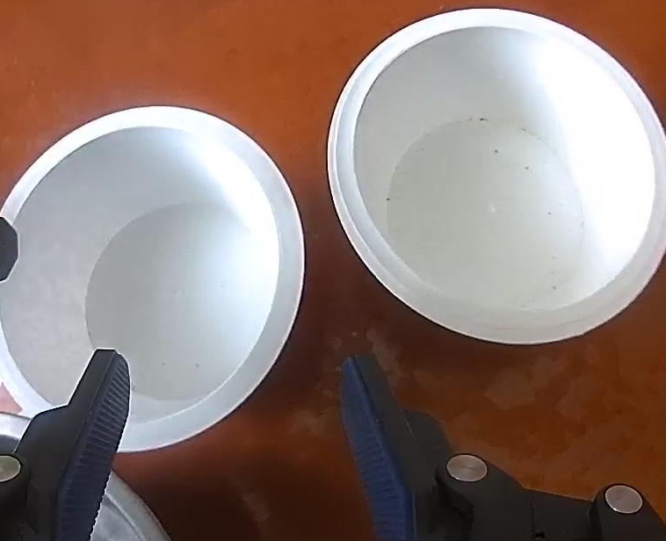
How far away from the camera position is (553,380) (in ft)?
0.599

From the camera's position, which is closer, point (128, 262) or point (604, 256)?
point (604, 256)

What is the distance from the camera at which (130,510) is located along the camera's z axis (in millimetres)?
139

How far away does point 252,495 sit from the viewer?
0.181m

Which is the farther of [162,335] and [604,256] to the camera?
[162,335]

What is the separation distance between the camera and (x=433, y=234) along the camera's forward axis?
0.636 feet

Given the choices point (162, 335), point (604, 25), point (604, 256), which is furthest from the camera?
point (604, 25)

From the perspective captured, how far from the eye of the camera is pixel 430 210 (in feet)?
0.641

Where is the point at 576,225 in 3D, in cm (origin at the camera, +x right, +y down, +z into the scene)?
(9.1, -1.5, 18.7)

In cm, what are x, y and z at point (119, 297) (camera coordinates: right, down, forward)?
(-8.1, 1.1, 19.7)

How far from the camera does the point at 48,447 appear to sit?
0.078 metres

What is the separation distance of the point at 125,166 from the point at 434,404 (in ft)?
0.446

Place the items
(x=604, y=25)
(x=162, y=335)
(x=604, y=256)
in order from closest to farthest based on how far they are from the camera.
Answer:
1. (x=604, y=256)
2. (x=162, y=335)
3. (x=604, y=25)

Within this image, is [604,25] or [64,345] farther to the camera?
[604,25]

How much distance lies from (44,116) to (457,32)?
0.646 feet

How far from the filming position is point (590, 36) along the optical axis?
217 mm

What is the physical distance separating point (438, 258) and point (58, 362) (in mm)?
137

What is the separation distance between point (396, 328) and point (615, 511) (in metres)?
0.123

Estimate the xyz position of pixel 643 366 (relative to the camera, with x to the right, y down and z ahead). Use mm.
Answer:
(119, 38, 180)

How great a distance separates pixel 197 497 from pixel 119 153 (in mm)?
126

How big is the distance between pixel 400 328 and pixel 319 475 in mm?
59

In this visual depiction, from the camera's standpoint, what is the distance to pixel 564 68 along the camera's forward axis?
16.2 cm

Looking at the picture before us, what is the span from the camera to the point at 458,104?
192 millimetres
